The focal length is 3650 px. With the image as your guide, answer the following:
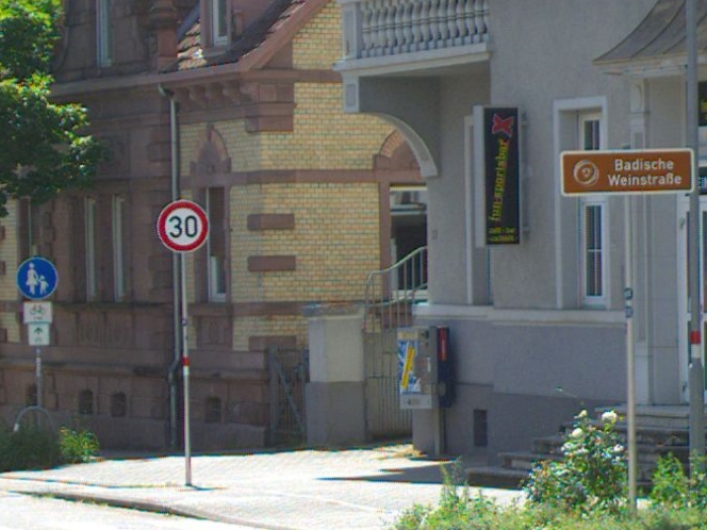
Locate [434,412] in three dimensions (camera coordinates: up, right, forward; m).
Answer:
(-2.02, 1.12, 50.15)

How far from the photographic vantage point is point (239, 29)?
178 feet

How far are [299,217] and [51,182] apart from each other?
16.7 ft

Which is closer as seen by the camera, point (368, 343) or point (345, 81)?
point (368, 343)

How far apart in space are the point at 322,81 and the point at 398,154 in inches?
62.9

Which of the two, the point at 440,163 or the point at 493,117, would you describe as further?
the point at 440,163

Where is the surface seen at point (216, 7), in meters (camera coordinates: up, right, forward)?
(3.94, -2.12, 56.54)

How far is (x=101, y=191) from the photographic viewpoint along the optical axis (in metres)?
58.3

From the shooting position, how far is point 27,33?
54.8 metres

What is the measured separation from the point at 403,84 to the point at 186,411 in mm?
10880

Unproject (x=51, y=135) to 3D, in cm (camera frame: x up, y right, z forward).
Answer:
(196, -463, 5595)

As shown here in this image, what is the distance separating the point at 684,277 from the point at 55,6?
19.4 metres

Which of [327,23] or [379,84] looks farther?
[327,23]

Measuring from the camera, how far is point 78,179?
55.9 m

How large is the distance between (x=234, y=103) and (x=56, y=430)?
5773mm

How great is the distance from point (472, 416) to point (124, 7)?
46.1 ft

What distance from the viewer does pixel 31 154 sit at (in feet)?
179

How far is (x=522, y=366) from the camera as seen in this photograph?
1778 inches

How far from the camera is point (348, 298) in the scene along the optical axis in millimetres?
52577

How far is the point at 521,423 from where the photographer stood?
139ft

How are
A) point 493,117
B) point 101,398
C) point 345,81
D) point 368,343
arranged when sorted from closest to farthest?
point 493,117 → point 368,343 → point 345,81 → point 101,398

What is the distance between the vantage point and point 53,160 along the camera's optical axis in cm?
5598

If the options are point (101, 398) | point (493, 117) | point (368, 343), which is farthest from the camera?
point (101, 398)
